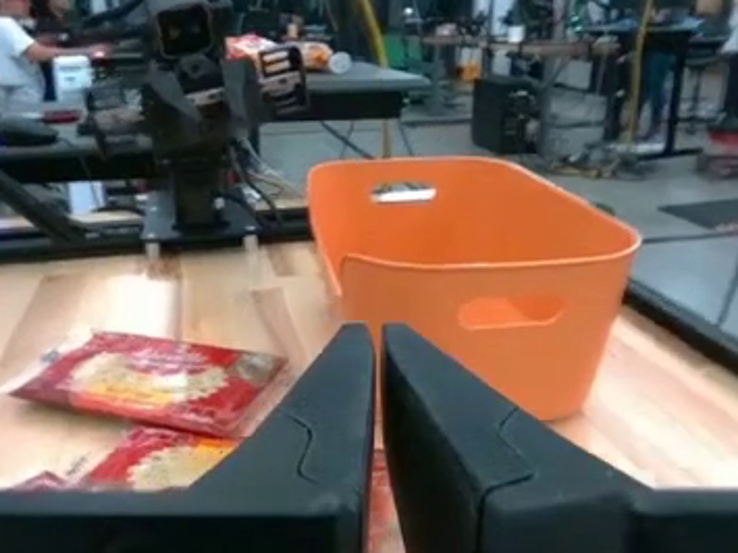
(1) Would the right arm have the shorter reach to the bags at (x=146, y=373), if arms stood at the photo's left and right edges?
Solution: no
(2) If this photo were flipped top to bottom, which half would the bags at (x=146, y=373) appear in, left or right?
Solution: left
